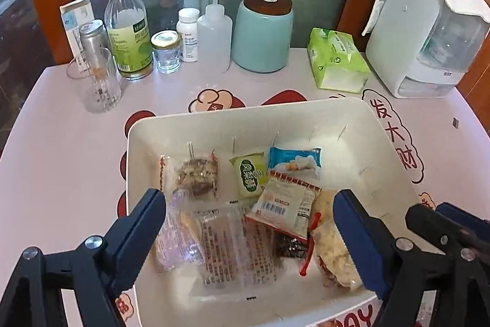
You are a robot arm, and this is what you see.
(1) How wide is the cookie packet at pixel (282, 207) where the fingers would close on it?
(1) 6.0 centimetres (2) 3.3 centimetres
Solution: 1
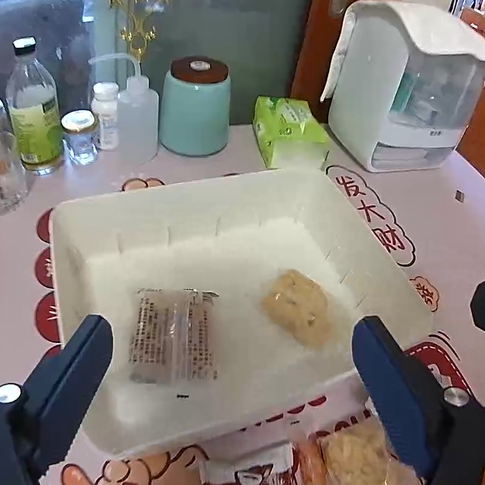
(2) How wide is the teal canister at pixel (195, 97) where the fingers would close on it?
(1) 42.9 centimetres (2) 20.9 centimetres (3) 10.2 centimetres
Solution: 3
